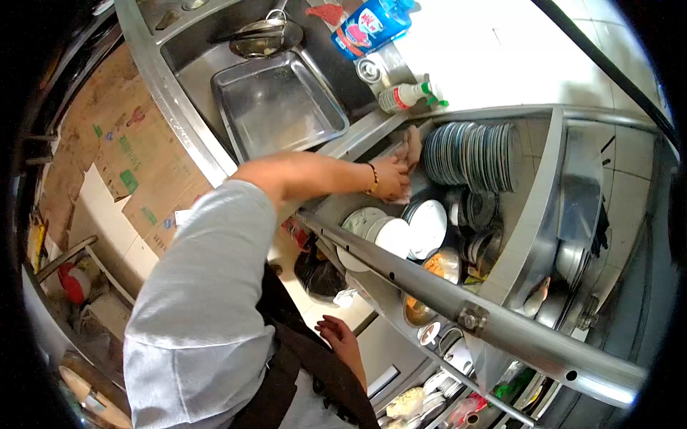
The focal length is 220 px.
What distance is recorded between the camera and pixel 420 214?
55.0cm

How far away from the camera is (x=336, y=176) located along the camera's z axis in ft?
1.102

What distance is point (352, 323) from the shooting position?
175.3 centimetres

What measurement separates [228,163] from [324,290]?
32.30 inches

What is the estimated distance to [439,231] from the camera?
58.1cm

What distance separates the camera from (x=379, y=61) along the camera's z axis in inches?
20.04

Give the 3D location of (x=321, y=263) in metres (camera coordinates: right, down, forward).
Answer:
(-0.147, 0.236, 1.104)

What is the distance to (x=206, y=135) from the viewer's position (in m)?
0.371

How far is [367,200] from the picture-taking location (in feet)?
1.822

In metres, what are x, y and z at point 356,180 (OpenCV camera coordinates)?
(0.011, -0.065, 0.381)

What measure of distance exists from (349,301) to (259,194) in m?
0.918

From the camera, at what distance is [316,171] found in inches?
11.85

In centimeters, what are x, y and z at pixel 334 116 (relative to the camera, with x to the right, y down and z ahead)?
(-4.1, -27.4, 54.9)

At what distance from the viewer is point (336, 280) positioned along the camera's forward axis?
104.6cm
